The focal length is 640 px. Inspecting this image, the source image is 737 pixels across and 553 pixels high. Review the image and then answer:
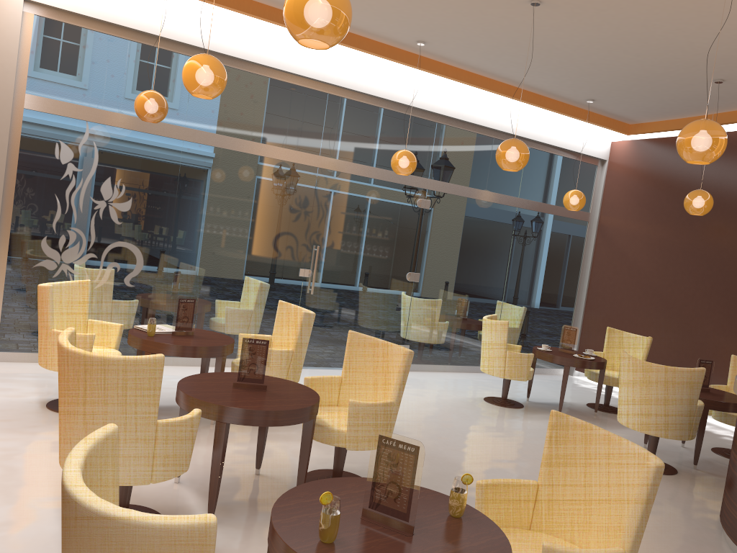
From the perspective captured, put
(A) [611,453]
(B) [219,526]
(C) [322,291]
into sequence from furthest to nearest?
(C) [322,291] → (B) [219,526] → (A) [611,453]

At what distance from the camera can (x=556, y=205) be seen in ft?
32.3

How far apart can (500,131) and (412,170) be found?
246 centimetres

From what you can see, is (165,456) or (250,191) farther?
(250,191)

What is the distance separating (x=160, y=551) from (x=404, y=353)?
2.85 meters

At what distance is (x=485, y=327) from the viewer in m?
7.53

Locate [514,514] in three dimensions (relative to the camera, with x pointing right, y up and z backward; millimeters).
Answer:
(684, -1111, -2981)

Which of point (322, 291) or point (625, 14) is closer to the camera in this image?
point (625, 14)

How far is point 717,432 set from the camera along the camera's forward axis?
7719 millimetres

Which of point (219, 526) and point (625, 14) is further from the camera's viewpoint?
point (625, 14)

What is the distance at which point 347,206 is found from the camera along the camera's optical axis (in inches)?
317

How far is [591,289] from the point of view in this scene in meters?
10.2

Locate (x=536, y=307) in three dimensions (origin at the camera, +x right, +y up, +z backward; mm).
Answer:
(2599, -484, -9871)

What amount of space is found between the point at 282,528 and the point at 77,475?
0.78 m

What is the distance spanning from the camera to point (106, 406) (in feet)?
9.89

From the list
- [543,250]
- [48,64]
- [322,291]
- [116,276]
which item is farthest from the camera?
[543,250]

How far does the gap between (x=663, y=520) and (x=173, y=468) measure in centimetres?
348

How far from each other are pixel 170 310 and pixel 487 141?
4.91 metres

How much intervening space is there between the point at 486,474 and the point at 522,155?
2709 mm

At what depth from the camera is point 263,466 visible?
454 cm

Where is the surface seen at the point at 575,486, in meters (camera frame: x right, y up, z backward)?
(0.95, -0.96, -2.93)

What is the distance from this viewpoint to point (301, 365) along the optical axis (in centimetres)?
567

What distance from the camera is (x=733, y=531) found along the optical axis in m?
4.17
